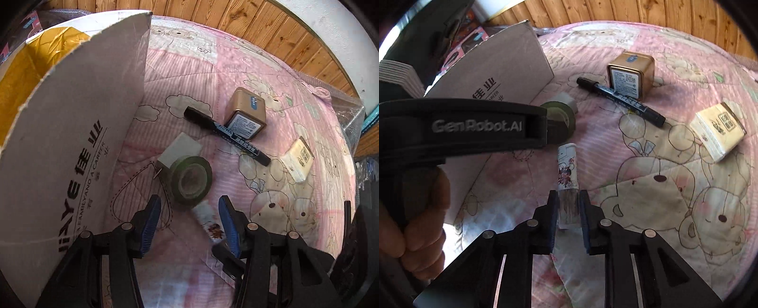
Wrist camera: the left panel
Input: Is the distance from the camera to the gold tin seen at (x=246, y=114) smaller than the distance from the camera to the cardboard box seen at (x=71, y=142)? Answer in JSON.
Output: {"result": false}
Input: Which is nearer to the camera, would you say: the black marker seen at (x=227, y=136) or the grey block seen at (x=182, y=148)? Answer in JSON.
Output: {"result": "grey block"}
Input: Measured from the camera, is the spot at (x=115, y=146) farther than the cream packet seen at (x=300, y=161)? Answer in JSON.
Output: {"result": false}
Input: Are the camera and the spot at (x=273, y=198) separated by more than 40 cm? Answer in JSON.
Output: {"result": false}
